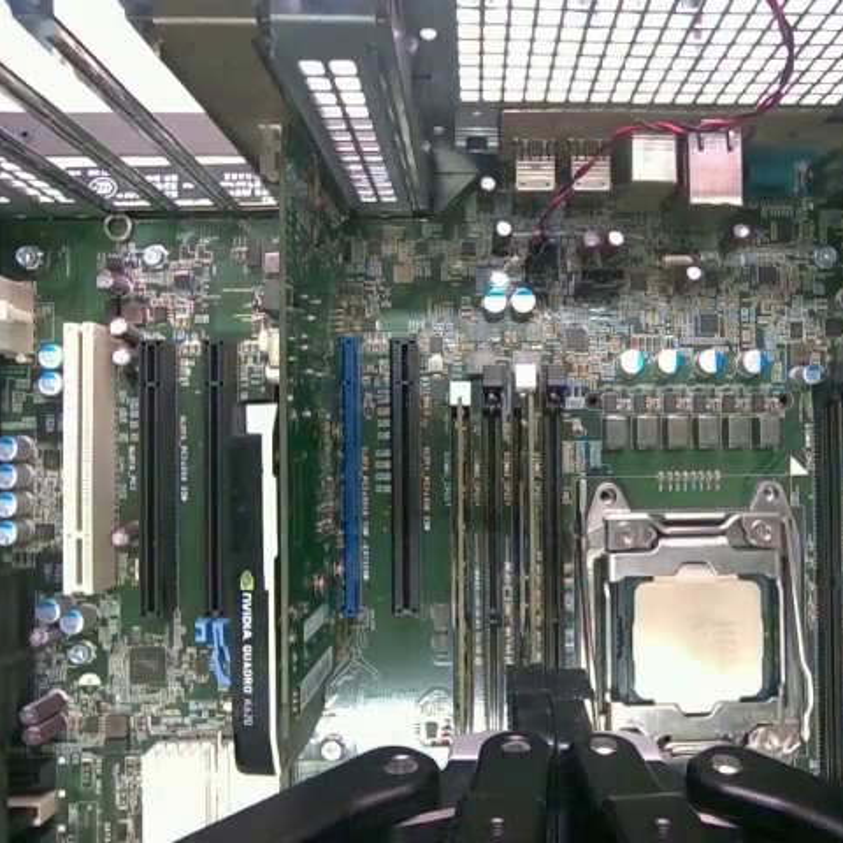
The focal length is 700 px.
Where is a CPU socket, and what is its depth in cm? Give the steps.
Pixel: (692, 648)
Edges: (583, 623), (798, 620)
Size in the image = sqrt((798 - 583)^2 + (623 - 620)^2) = 215 px
Real size ≈ 7.4 cm
Depth = focal length * real size / size in the image = 700 * 7.4 / 215 = 24.1 cm
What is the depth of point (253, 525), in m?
0.164
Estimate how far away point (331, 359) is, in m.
0.204
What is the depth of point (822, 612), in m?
0.237
